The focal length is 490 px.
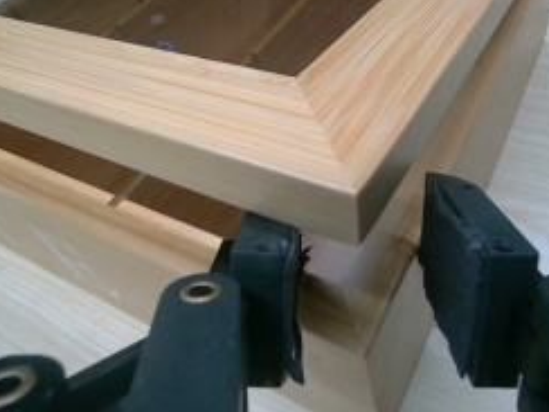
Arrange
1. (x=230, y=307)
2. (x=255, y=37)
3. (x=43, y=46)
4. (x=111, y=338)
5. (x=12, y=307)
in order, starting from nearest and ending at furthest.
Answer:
(x=230, y=307) < (x=43, y=46) < (x=111, y=338) < (x=12, y=307) < (x=255, y=37)

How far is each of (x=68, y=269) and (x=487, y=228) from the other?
0.551ft

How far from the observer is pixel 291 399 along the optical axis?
0.551ft

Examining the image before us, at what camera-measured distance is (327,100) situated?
83 millimetres

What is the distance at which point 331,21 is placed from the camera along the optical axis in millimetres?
206

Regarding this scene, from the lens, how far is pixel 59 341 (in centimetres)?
20.6

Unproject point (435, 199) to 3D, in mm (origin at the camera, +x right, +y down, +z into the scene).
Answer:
(29, -1, 87)

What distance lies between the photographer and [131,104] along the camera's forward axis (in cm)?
9.0

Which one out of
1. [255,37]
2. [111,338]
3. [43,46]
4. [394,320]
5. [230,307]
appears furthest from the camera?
[255,37]

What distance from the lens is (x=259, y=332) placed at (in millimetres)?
77

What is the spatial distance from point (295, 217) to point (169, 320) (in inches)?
1.01

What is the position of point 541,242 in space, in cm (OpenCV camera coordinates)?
(10.5, 1.4, 18.5)

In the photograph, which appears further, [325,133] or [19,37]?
[19,37]

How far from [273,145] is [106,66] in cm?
4.5

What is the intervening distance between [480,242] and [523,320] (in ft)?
0.044

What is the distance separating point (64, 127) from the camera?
10.0 centimetres

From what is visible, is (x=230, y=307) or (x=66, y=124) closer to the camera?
(x=230, y=307)

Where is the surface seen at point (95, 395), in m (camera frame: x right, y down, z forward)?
(-0.023, 0.025, 0.068)

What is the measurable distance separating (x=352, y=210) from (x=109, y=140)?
0.164 ft

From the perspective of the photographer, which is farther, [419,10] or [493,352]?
[419,10]

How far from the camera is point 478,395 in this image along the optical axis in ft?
0.514

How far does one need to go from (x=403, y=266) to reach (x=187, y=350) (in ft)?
0.150

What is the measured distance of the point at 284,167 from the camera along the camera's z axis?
0.073 m
